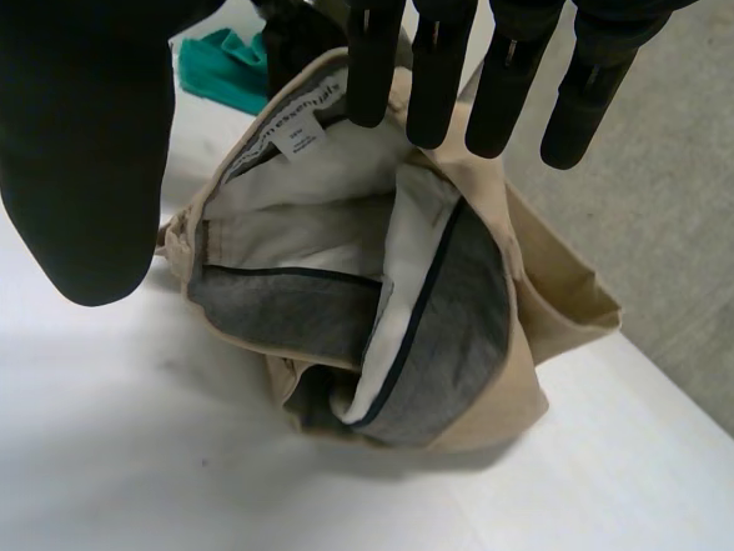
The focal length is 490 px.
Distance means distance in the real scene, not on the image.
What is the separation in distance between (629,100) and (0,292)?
81.9cm

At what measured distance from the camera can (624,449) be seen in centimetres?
43.7

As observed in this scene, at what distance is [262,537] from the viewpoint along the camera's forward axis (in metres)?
0.206

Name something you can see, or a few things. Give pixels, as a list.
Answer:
- garment [487, 349]

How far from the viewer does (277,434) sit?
0.251 meters

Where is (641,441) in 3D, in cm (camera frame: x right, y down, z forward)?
(25.8, 15.6, 46.6)

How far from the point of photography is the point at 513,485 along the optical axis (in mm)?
317

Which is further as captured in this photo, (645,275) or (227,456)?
(645,275)

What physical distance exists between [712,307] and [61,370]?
2.428 feet

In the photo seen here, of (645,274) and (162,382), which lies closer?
(162,382)

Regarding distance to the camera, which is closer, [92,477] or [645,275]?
[92,477]

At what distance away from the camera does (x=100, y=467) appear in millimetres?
193

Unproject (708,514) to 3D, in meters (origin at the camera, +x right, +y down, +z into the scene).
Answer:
(0.293, 0.204, 0.426)

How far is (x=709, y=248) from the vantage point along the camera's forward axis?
2.173ft

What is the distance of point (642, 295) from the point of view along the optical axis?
28.31 inches

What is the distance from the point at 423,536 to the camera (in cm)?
25.0

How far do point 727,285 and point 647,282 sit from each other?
95mm

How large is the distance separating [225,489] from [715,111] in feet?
2.520
